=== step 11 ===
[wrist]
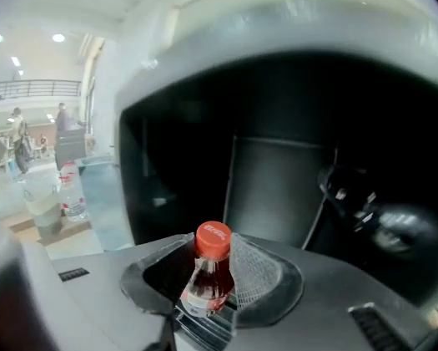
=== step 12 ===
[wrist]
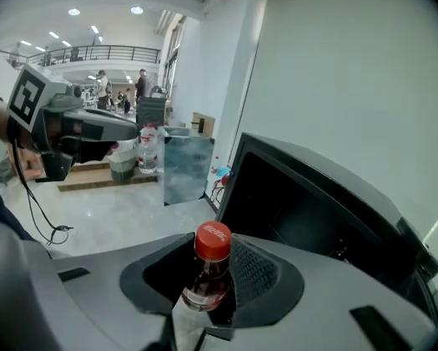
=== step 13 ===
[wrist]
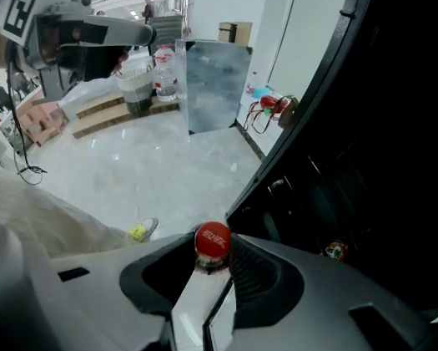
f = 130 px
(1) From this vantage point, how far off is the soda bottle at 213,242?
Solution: 3.8 inches
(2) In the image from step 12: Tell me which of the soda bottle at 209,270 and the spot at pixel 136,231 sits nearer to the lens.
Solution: the soda bottle at 209,270
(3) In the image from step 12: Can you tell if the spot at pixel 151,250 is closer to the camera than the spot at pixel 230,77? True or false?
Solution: true
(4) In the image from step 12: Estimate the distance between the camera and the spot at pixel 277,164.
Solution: 8.5 inches
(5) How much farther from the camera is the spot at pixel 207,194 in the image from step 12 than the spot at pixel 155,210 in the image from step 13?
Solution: 31.8 inches
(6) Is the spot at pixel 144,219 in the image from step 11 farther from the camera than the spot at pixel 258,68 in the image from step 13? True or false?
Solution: false
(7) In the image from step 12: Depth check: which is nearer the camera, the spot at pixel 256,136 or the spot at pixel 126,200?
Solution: the spot at pixel 256,136
